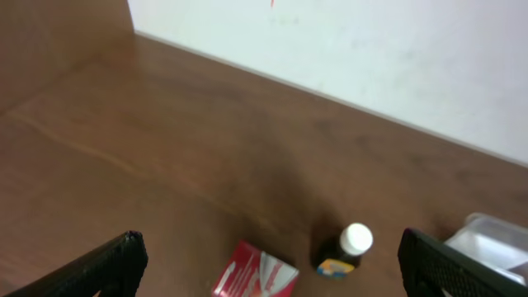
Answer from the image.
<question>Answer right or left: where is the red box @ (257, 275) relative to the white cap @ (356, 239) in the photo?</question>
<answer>left</answer>
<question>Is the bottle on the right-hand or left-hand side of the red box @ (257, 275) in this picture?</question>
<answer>right</answer>
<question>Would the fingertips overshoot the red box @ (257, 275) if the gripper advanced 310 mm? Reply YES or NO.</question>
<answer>YES.</answer>
